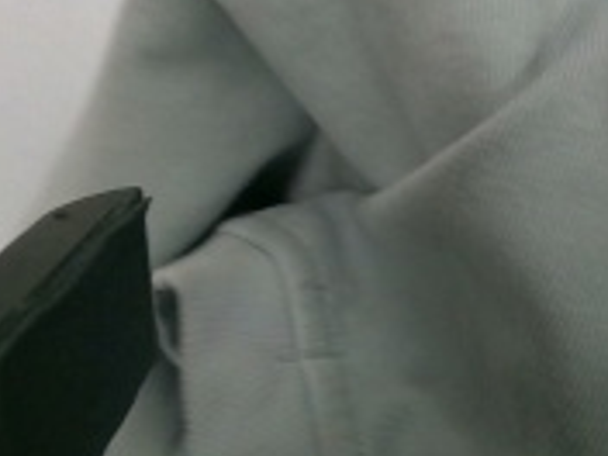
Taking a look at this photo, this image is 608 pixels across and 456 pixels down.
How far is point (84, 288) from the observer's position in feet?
0.256

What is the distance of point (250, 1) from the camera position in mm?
91

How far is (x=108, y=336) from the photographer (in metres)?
0.084

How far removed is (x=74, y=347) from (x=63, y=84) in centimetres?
21.3

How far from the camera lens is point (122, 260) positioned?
0.288ft

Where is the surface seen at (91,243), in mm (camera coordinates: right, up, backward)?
(-23, -2, -83)

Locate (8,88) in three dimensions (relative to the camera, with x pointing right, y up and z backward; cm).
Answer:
(-10.3, 4.9, -27.0)

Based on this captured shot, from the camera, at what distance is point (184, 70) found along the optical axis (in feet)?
0.351

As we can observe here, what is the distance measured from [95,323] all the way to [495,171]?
4.5 cm

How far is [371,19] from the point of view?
0.282ft

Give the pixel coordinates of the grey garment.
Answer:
(419, 219)

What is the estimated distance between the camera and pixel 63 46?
0.272 meters

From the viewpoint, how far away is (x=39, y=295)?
0.240ft
